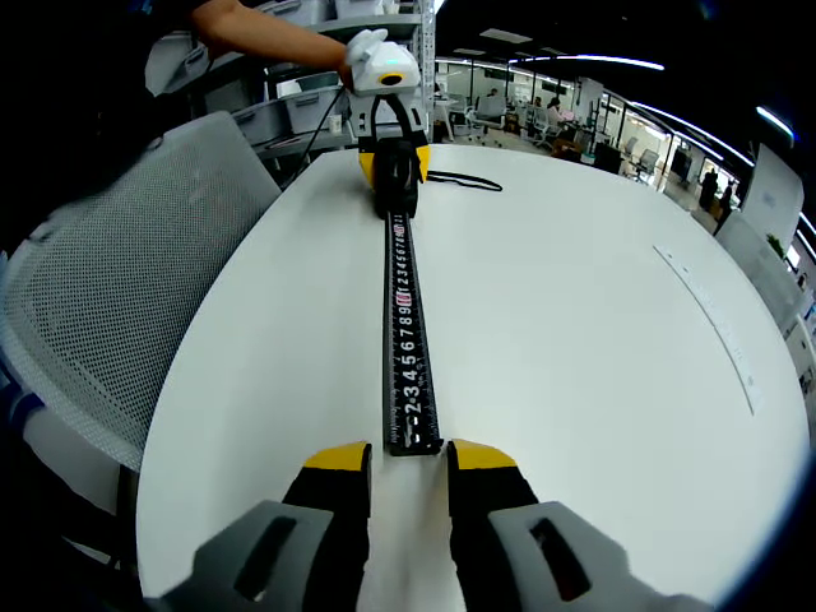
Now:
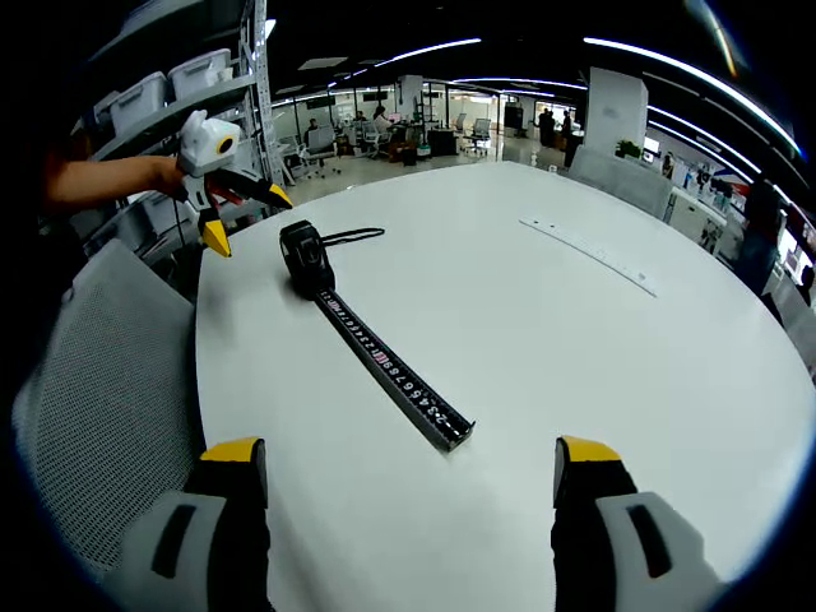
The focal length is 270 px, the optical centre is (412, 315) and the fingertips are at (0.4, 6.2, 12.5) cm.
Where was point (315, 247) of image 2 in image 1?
[405, 165]
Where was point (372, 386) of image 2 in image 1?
[374, 327]
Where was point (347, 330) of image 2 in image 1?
[391, 257]
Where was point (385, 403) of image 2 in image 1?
[372, 353]
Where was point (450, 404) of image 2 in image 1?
[435, 398]
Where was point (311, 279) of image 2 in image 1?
[392, 198]
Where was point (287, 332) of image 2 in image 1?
[341, 239]
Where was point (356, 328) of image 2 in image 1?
[403, 259]
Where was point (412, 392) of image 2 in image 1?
[407, 355]
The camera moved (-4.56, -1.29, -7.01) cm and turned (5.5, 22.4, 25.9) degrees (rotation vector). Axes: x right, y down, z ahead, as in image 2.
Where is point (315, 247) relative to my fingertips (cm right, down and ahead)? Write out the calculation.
In image 1: (405, 165)
Lens distortion: significant, but it mostly cancels in the depth
Corrected for the turn = (405, 165) rotated by (-5.5, -22.4, -25.9) degrees = (231, 223)
Shift in x = 231 − 315 = -84 px
Pixels from centre = 231 − 412 = -181 px
Depth = (focal length × move right − pixels from centre × move ahead) / shift = (270 × (-4.56) − (-181) × (-7.01)) / (-84) = (-1231.2 − 1268.81) / (-84) = -2500.01 / (-84) = 29.8 cm
Right of the camera ≈ -11.4 cm
Down from the camera ≈ -7.9 cm
From the fingertips = (right, down, depth) − fingertips = (-11.4, -7.9, 29.8) − (0.4, 6.2, 12.5) = (-11.8, -14.1, 17.3) cm
Between the fingers? no
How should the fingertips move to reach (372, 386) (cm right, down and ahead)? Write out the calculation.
In image 1: (374, 327)
Lens distortion: small
Corrected for the turn = (374, 327) rotated by (-5.5, -22.4, -25.9) degrees = (274, 400)
Shift in x = 274 − 372 = -98 px
Pixels from centre = 274 − 412 = -138 px
Depth = (focal length × move right − pixels from centre × move ahead) / shift = (270 × (-4.56) − (-138) × (-7.01)) / (-98) = (-1231.2 − 967.38) / (-98) = -2198.58 / (-98) = 22.4 cm
Right of the camera ≈ -3.4 cm
Down from the camera ≈ 6.2 cm
From the fingertips = (right, down, depth) − fingertips = (-3.4, 6.2, 22.4) − (0.4, 6.2, 12.5) = (-3.8, 0.0, 9.9) cm
Between the fingers? no
